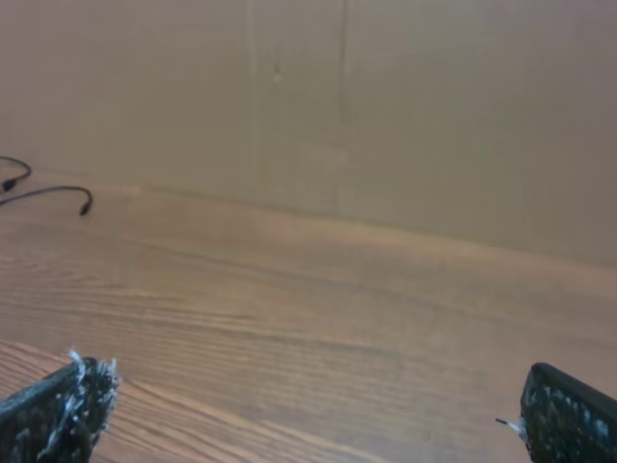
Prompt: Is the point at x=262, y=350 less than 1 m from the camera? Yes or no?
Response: Yes.

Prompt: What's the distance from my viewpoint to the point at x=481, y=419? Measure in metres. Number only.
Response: 0.383

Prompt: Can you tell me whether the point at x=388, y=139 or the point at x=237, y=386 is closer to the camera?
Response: point at x=237, y=386

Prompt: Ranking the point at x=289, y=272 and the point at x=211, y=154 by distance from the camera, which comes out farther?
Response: point at x=211, y=154

